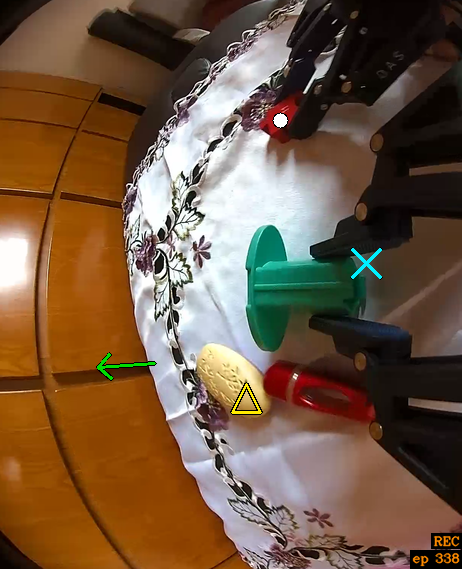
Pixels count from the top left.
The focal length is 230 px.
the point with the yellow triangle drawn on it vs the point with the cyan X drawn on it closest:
point with the cyan X drawn on it
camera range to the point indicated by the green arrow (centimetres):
29.8
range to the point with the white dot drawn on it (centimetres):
14.3
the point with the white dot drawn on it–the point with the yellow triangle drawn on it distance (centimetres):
20.2
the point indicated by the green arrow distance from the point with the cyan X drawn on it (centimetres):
36.2
